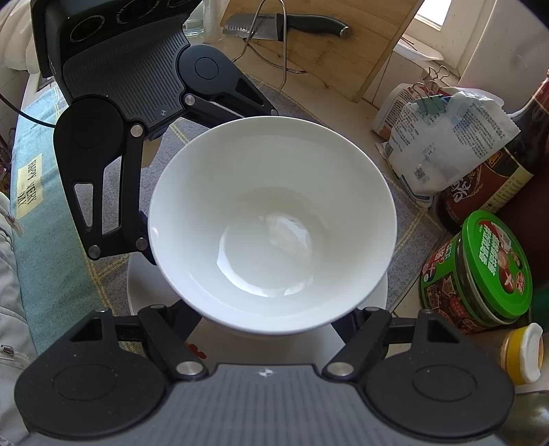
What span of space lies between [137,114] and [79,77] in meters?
0.045

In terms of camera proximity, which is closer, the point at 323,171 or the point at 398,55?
the point at 323,171

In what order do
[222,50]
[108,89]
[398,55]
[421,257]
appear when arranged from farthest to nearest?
[222,50], [398,55], [421,257], [108,89]

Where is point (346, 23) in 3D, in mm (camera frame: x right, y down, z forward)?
(94, -243, 209)

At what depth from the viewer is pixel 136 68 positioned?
0.367 feet

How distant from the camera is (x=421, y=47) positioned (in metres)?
0.269

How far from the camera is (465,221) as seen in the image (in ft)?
0.536

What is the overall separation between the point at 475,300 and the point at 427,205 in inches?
5.47

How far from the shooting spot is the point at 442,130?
0.197 meters

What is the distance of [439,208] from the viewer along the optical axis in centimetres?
24.8

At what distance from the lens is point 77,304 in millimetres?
178

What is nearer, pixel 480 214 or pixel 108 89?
pixel 108 89

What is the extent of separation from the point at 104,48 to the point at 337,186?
153mm

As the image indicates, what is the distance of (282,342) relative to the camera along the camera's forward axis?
164 mm

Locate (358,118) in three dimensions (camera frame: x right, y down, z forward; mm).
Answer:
(137, -168, 328)

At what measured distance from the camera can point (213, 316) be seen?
7.9 cm

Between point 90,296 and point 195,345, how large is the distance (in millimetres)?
113

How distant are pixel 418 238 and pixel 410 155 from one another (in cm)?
9.1

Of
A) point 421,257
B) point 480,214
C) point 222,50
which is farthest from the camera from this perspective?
point 222,50

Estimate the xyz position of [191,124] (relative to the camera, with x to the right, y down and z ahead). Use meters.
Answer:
(-0.094, -0.139, 0.295)

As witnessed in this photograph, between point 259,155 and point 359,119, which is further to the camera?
point 359,119

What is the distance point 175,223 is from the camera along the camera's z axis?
0.359 feet

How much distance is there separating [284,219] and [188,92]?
0.328ft
